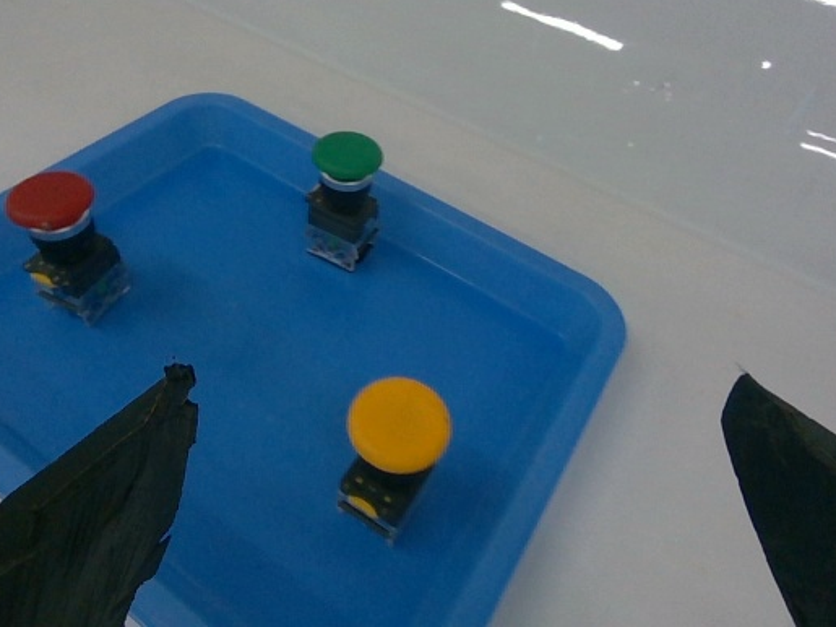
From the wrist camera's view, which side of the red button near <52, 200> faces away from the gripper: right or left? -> left
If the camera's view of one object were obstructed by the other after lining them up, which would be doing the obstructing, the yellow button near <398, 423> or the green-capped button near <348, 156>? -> the yellow button
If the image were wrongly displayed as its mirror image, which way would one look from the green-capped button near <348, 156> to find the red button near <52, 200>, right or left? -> right
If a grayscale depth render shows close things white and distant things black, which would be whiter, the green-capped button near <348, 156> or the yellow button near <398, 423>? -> the yellow button
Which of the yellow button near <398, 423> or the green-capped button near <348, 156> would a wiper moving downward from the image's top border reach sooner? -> the green-capped button
